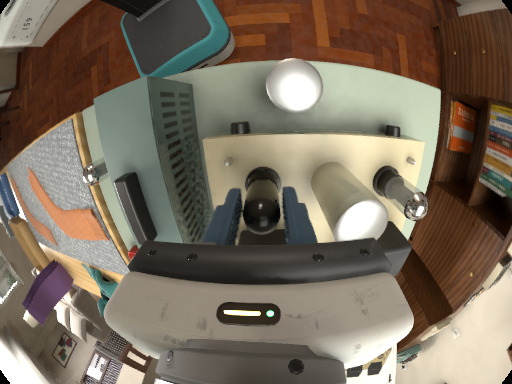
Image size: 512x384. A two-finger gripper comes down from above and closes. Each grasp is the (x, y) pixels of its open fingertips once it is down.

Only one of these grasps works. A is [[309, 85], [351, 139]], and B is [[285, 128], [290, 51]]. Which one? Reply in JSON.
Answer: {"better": "B", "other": "finger_hits_object"}

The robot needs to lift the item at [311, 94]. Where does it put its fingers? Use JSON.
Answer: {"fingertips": [[268, 60], [311, 117]]}

